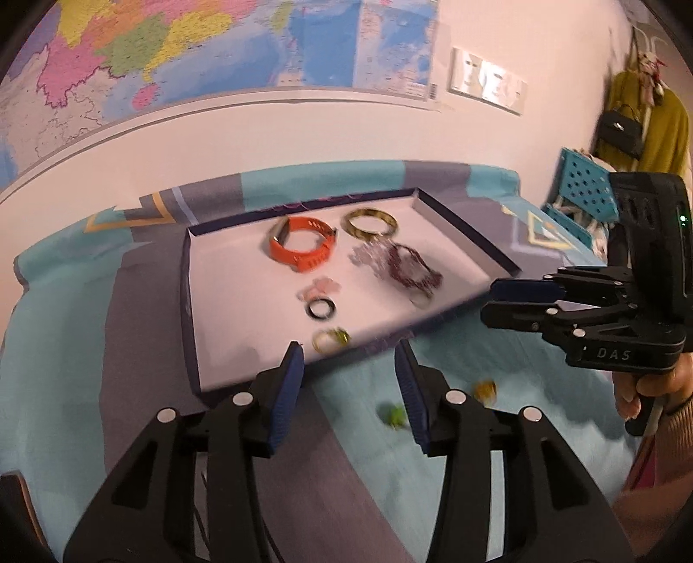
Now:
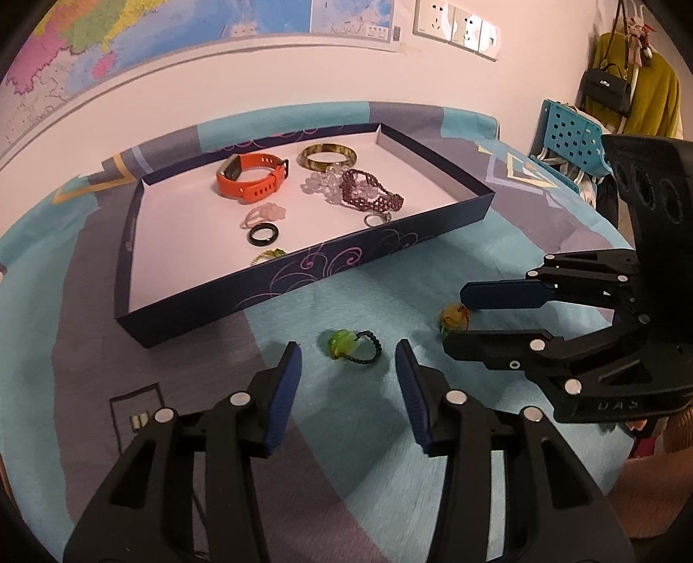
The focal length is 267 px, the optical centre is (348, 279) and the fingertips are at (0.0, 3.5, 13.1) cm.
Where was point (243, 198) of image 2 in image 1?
[297, 266]
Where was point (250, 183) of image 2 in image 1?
[305, 254]
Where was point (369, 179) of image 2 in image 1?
[412, 254]
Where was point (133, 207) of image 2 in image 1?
[184, 263]
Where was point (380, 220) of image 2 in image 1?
[424, 299]
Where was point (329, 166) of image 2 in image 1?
[374, 236]
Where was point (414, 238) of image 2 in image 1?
[452, 316]
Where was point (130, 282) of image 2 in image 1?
[195, 350]
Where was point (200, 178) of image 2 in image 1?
[247, 234]
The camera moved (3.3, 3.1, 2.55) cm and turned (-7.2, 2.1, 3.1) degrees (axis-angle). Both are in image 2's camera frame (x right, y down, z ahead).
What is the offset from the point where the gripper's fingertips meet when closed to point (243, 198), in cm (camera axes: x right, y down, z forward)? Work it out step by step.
Match in image 1: (297, 266)
Lens distortion: too large to triangulate
Estimated depth ≈ 20.4 cm
Right of the camera ≈ -8.7 cm
Down from the camera ≈ -6.8 cm
From the fingertips = (right, down, depth) - fingertips = (-8.7, -6.8, 20.4) - (0.0, 3.5, 13.1) = (-8.7, -10.3, 7.3) cm
Between the fingers? no
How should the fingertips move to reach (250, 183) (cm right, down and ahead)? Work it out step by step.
Match in image 1: (305, 254)
Lens distortion: too large to triangulate
Estimated depth ≈ 20.2 cm
Right of the camera ≈ -8.1 cm
Down from the camera ≈ -8.0 cm
From the fingertips = (right, down, depth) - fingertips = (-8.1, -8.0, 20.2) - (0.0, 3.5, 13.1) = (-8.1, -11.5, 7.1) cm
Between the fingers? no
